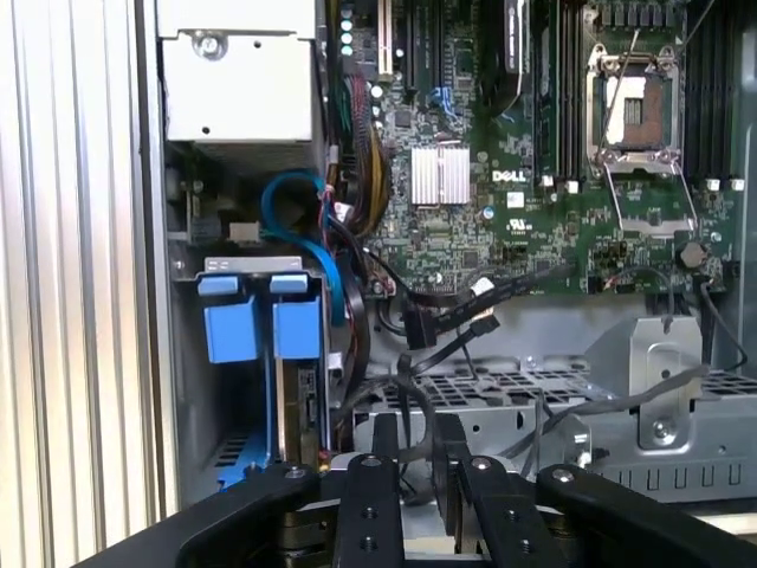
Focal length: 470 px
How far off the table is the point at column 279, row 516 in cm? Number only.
26.7
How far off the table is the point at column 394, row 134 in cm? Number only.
1.7
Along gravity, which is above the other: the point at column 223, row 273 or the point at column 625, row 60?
point at column 223, row 273
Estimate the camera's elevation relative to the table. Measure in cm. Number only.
36.9
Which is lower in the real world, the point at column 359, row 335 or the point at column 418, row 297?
point at column 418, row 297
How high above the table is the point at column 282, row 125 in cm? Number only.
16.2
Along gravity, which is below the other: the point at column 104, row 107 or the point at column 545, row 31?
point at column 104, row 107
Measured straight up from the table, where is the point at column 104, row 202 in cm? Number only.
0.0
